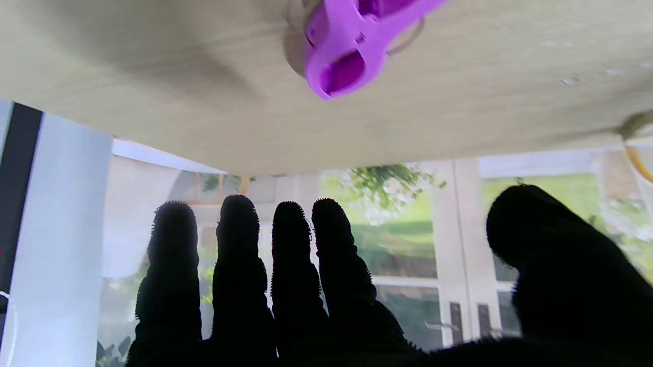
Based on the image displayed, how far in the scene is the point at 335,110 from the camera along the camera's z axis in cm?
30.9

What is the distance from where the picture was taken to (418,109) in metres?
0.304

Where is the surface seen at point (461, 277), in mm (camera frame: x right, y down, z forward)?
(251, 159, 480)

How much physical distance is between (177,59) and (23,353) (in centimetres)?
73.4

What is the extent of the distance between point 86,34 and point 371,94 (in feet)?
0.755

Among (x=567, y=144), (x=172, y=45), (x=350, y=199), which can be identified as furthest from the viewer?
(x=350, y=199)

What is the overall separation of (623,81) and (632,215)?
12.28 inches

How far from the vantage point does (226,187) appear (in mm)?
664

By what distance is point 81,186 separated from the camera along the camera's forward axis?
65.4 cm

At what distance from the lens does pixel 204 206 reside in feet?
2.171

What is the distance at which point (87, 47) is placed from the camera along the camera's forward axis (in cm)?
20.6

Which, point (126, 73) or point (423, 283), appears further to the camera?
point (423, 283)

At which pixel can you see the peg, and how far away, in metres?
[352, 41], 0.157 metres

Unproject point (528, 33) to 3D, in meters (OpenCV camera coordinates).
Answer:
(0.145, -0.103, 0.188)

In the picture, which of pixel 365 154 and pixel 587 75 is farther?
pixel 365 154

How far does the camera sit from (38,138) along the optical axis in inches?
23.33

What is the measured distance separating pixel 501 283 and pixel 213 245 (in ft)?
1.881

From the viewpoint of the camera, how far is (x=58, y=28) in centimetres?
18.7
